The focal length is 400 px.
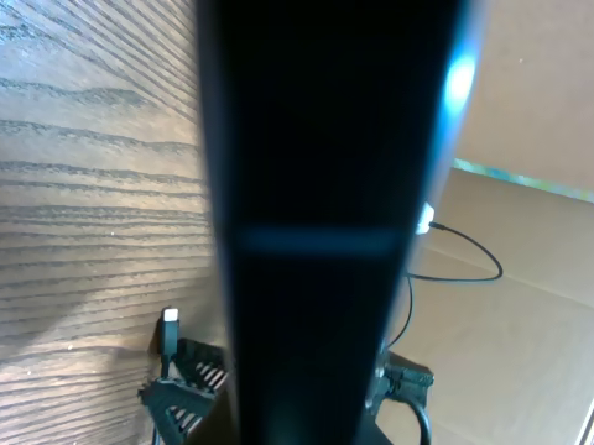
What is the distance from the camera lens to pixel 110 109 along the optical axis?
16.7 centimetres

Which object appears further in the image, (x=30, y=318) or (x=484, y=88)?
(x=484, y=88)

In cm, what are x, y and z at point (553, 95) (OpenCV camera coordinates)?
(34.9, -17.3, 56.2)

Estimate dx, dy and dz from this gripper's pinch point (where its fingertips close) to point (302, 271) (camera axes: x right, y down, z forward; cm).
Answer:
(0.6, -2.8, -4.7)

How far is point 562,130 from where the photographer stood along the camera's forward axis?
650 mm

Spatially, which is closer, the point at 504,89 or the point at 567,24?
the point at 567,24

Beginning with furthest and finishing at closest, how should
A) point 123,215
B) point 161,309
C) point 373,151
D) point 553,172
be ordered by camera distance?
point 553,172 > point 161,309 > point 123,215 > point 373,151

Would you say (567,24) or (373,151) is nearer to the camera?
(373,151)

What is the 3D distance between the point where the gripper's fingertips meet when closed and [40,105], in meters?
0.126

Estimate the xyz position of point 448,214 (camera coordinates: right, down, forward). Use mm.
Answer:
(374, -20, 1015)

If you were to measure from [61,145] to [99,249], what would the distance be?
0.053 metres

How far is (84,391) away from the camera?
0.672 feet

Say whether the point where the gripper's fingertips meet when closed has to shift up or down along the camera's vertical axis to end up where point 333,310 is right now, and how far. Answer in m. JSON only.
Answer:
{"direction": "up", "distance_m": 0.023}

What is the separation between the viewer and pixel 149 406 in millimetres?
206

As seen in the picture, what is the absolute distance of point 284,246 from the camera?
0.047 m

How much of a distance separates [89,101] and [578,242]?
1.032m

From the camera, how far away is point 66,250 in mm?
169

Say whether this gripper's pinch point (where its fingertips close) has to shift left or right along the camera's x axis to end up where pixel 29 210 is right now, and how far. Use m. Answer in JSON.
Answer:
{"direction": "left", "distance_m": 0.099}

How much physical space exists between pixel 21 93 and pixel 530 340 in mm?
1037

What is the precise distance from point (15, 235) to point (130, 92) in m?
0.076

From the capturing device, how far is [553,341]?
2.941 feet

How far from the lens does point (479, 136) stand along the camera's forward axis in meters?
0.803

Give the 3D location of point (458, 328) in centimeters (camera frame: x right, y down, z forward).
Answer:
(38.0, 25.0, 96.7)

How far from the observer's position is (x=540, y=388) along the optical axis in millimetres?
893

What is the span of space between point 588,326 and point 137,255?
3.259ft

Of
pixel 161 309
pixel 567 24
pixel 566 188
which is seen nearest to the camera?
pixel 161 309

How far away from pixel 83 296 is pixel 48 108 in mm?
88
